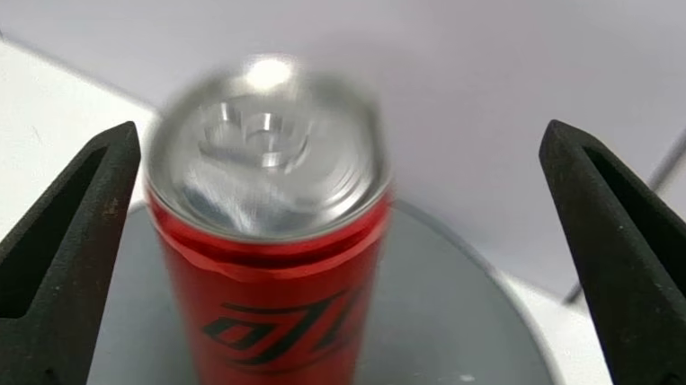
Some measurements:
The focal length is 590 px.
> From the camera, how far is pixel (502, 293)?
Roughly 29.3 cm
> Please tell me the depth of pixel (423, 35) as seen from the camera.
Roughly 24.3 cm
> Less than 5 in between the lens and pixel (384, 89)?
No
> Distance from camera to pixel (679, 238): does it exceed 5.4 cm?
Yes
